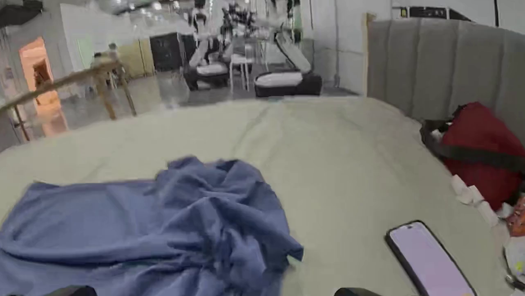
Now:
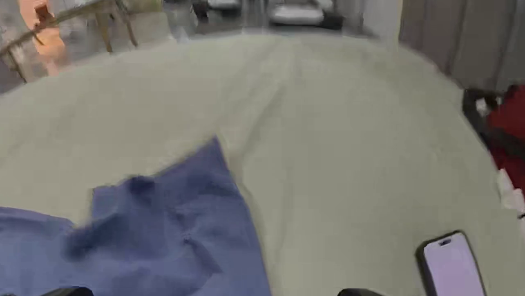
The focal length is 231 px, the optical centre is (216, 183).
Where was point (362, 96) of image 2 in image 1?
[335, 140]
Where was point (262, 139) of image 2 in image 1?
[268, 174]
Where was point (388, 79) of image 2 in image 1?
[356, 125]
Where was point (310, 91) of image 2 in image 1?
[297, 142]
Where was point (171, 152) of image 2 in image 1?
hidden
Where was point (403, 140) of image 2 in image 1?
[367, 163]
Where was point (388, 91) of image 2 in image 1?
[355, 133]
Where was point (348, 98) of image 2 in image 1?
[325, 143]
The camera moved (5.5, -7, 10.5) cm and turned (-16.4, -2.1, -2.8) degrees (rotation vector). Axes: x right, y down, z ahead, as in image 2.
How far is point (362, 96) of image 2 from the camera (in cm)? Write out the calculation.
Same point in image 1: (335, 140)
Lens distortion: too large to triangulate
Depth by eye ≈ 31.9 cm
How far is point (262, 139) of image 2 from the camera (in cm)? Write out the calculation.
Same point in image 1: (268, 174)
Lens distortion: small
Without the rotation = (268, 174) rotated by (16.4, 2.1, 2.8) degrees = (282, 108)
Disparity in y = 108 - 139 = -31 px
Pixels from centre = 108 - 183 = -75 px
Depth = (focal length × move down - pixels from centre × move ahead) / disparity = (231 × (-7) - (-75) × 10.5) / (-31) = (-1617 - (-787.5)) / (-31) = -829.5 / (-31) = 26.8 cm
